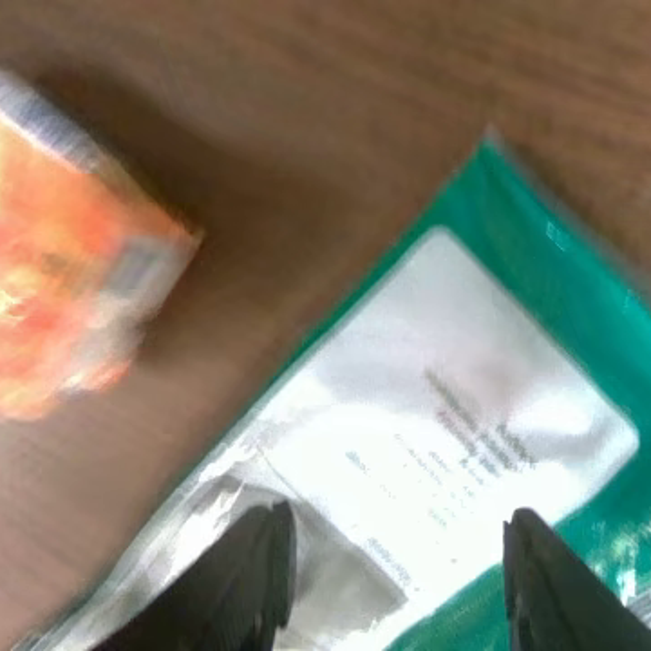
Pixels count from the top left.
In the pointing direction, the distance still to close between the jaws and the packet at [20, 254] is 4.5 centimeters.
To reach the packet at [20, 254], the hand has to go left.
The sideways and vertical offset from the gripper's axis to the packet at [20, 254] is 7.6 centimeters to the left and 3.4 centimeters up.
